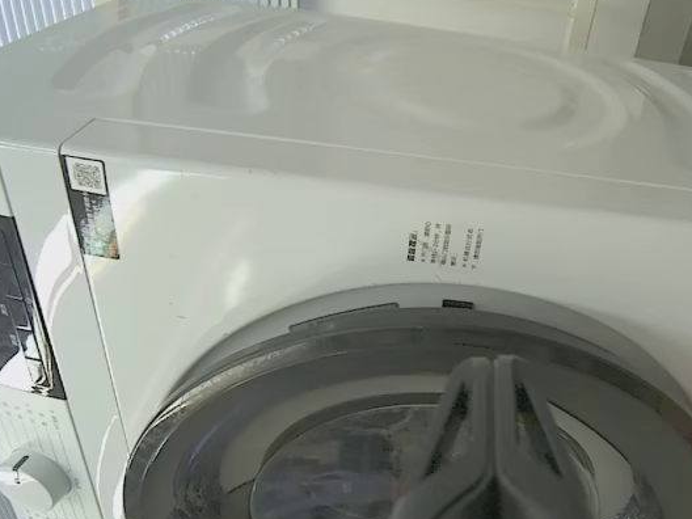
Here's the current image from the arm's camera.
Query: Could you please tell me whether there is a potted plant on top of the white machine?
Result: No, there isn't.
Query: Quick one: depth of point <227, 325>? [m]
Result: 0.432
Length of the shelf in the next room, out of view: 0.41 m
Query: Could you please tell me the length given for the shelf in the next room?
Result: The shelf's length is given as 0.41 m.
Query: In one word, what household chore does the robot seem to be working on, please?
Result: Laundry
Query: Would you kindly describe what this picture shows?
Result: A dark gripper is positioned in front of the round glass door of a white front-loading washing machine, which has a sticker with a square code and a dial to the left.
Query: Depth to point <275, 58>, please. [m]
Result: 0.556
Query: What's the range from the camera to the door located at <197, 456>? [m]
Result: 0.452
